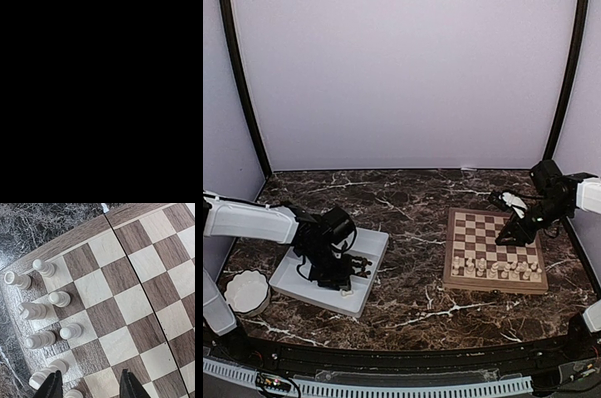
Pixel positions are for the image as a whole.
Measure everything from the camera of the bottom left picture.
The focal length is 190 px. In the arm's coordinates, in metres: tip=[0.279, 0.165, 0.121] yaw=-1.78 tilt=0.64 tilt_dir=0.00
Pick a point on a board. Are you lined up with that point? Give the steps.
Board: at (87, 373)
Spot straight below the gripper: (105, 353)
Offset right in the picture ≈ -0.017 m
Offset up in the picture ≈ -0.021 m
Picture right, in the arm's axes = (cos(yaw), sin(yaw)) = (cos(-1.78), sin(-1.78)) = (-0.208, -0.978)
Picture up, in the arm's axes = (-sin(yaw), cos(yaw)) = (0.978, -0.208)
Move = offset right · picture right + offset up · picture up = -0.017 · (-0.208, -0.978) + (-0.021) · (0.978, -0.208) = (-0.017, 0.021) m
New position = tip + move = (0.279, 0.165) + (-0.017, 0.021) = (0.262, 0.186) m
Distance to move = √((-0.017)² + 0.021²) = 0.027 m
Lined up (within 0.02 m)? 0.027 ≥ 0.02, so no
